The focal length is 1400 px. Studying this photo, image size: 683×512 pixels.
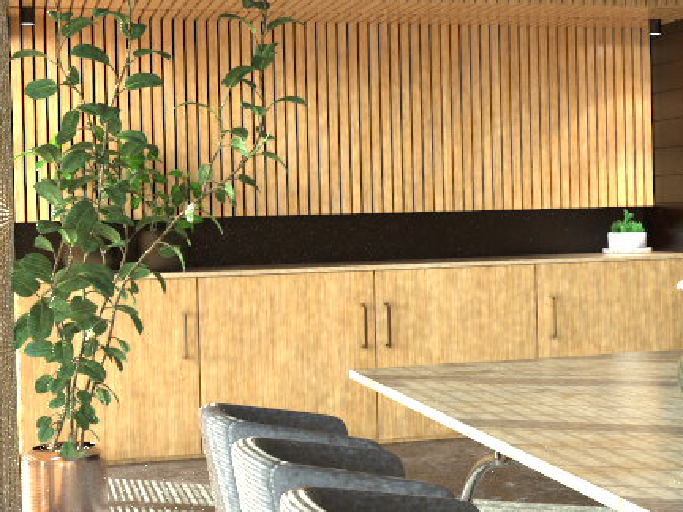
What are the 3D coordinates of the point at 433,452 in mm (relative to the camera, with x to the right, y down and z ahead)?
(634, 1341, 9581)

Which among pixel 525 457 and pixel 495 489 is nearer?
pixel 525 457

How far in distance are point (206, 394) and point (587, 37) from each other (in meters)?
4.07

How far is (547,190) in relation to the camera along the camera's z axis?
35.6 feet

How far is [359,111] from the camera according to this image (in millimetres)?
10568

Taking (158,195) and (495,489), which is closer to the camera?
(495,489)

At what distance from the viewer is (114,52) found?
10.1 meters

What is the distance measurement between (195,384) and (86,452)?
212 centimetres

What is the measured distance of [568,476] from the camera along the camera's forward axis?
3.91m

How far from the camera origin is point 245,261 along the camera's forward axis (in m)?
10.6

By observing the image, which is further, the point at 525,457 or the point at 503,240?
the point at 503,240

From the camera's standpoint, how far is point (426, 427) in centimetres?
1007

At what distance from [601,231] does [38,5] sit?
4675 millimetres

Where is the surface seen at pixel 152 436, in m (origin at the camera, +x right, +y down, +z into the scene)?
(-1.26, 1.22, 9.65)

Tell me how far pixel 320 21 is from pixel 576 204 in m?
2.47

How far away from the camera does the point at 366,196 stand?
10.5 m

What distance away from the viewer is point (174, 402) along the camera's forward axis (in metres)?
9.68

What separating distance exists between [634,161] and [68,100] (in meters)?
4.37

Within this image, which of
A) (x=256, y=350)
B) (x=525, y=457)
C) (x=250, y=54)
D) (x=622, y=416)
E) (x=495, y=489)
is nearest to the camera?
(x=525, y=457)

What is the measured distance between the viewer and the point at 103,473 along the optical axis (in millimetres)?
7713

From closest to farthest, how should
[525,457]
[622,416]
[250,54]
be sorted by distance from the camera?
[525,457], [622,416], [250,54]

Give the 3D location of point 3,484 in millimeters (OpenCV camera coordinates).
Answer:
(-783, 533, 3388)

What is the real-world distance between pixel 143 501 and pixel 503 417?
390 cm
